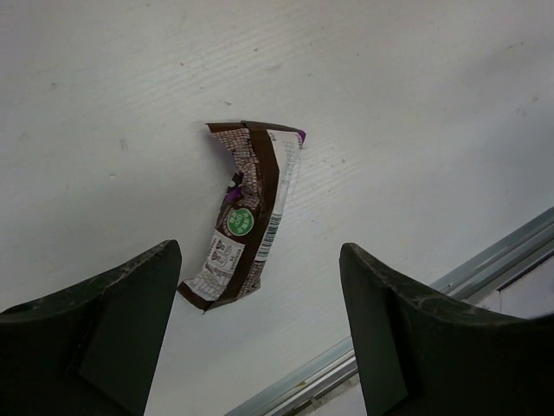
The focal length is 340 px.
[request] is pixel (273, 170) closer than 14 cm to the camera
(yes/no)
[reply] no
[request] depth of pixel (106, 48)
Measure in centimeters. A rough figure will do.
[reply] Roughly 18 cm from the viewpoint.
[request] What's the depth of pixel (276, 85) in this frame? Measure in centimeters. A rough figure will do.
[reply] 22 cm.
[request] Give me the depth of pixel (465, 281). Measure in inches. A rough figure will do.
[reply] About 12 in from the camera.
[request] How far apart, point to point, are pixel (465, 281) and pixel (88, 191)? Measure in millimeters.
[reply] It's about 308 mm.
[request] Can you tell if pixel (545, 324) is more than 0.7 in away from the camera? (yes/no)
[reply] yes
